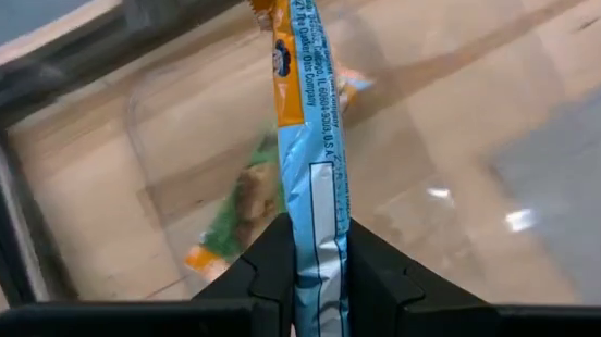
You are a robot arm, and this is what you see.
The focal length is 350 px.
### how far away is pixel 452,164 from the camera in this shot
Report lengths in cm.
19.1 cm

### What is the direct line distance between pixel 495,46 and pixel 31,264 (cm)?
28.2 cm

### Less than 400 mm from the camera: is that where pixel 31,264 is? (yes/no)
yes

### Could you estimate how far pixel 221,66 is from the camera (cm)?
19.9 cm

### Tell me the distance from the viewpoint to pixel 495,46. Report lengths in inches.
7.9 in

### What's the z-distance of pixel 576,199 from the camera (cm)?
18.8 cm

